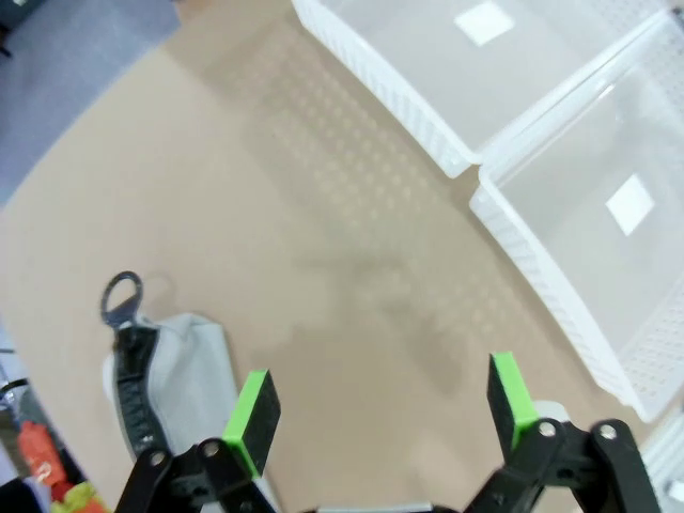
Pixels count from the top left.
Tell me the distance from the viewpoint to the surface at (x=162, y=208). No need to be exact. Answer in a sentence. I'd estimate 30 cm.
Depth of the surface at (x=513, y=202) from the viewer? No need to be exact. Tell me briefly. About 28 cm from the camera.
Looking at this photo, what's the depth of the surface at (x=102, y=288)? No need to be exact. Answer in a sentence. The depth is 30 cm.
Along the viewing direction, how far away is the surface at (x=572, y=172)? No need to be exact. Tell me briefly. 28 cm from the camera.
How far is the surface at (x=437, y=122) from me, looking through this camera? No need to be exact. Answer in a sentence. I'd say 21 cm.
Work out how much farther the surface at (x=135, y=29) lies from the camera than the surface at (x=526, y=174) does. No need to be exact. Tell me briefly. Just about 107 cm.
